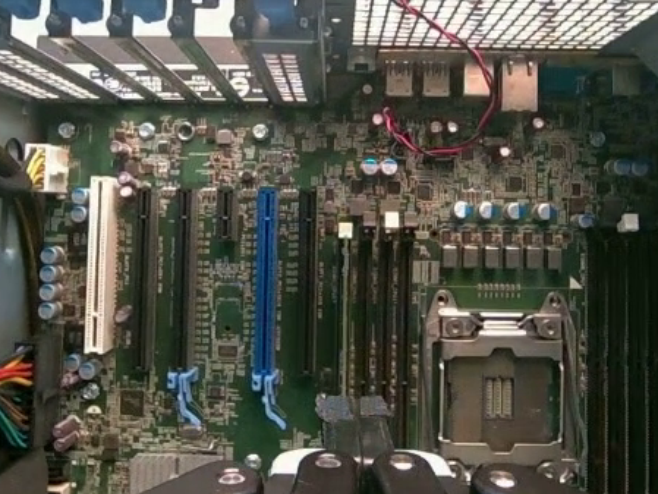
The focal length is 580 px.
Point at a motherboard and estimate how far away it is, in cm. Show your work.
Pixel: (254, 264)
Edge pixels: (41, 297), (634, 287)
Size in pixels = √((634 - 41)² + (297 - 287)²) = 593 px
Physical size ≈ 29.6 cm
Depth = focal length × physical size / size in pixels = 580 × 29.6 / 593 = 29.0 cm
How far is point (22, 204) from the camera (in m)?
0.28
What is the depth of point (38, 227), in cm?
29.1
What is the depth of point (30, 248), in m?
0.29
